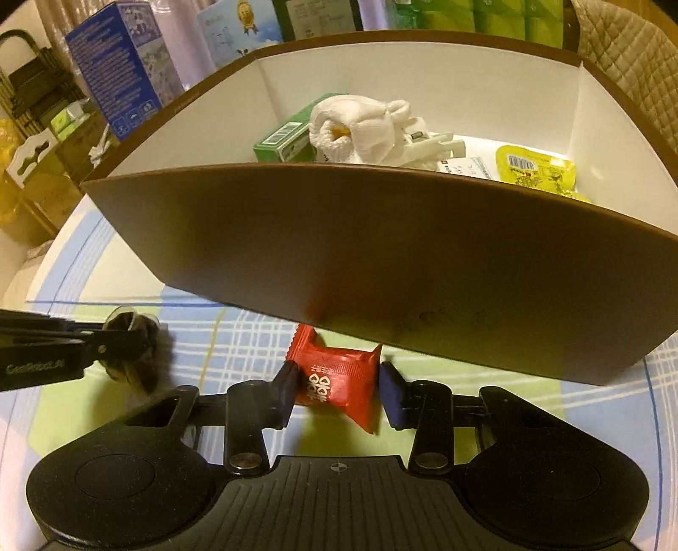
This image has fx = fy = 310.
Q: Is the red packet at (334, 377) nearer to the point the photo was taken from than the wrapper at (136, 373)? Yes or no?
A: yes
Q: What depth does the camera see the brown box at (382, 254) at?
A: ~11.1 centimetres
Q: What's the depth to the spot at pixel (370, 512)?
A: ~4.4 centimetres
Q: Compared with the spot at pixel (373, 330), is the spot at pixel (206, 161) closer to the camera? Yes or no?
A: no
